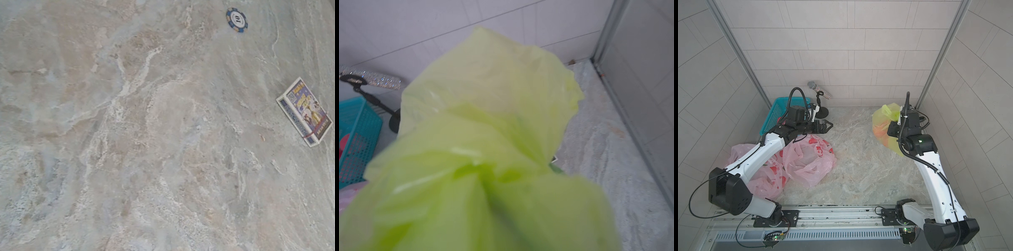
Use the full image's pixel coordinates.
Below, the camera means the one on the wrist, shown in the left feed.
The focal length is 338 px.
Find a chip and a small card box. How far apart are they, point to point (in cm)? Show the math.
Chip: at (236, 21), depth ≈ 50.8 cm
Small card box: at (304, 109), depth ≈ 50.3 cm
Gap across the image ≈ 16.2 cm
Depth gap = 50.8 - 50.3 = 0.5 cm
Distance = √(gap across the image² + depth gap²) = √(16.2² + 0.5²) = 16.2 cm
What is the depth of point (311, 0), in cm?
65.2
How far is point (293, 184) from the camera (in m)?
0.460
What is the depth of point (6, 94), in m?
0.310
